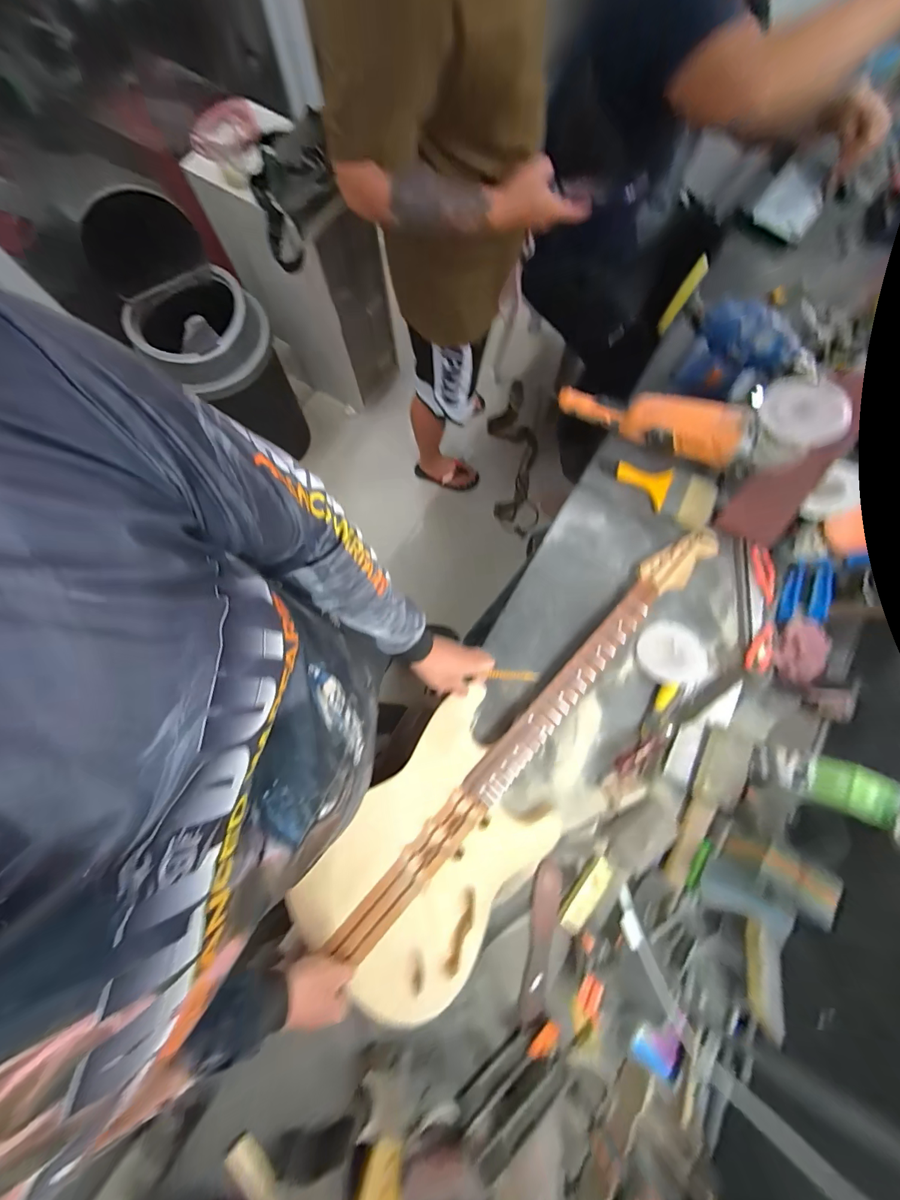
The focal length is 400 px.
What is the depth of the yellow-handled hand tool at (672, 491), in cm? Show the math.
Edge pixels: (614, 476), (714, 509)
Actual span across the view ≈ 20.4 cm
Span in pixels = sqrt((714 - 614)^2 + (509 - 476)^2) = 105 px
Distance from the camera = focal length * actual span / span in pixels = 400 * 20.4 / 105 = 77.7 cm
